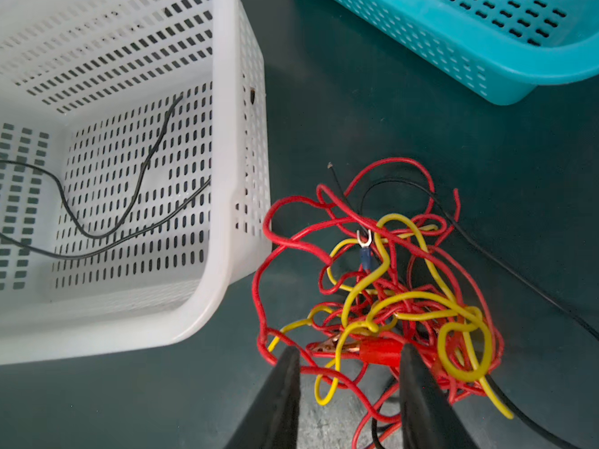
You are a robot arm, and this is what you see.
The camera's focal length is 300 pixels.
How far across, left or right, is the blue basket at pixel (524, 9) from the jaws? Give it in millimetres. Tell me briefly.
From here, 137 mm to the right.

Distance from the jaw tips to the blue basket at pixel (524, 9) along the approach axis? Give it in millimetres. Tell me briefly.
Approx. 208 mm.

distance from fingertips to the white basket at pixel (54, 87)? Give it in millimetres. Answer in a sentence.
It measures 413 mm.

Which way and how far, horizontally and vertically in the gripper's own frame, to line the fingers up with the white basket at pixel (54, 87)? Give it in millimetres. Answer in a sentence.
It's 312 mm to the left and 37 mm up in the gripper's frame.

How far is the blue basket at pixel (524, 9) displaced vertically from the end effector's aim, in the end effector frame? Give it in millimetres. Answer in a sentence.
Go 102 mm up.

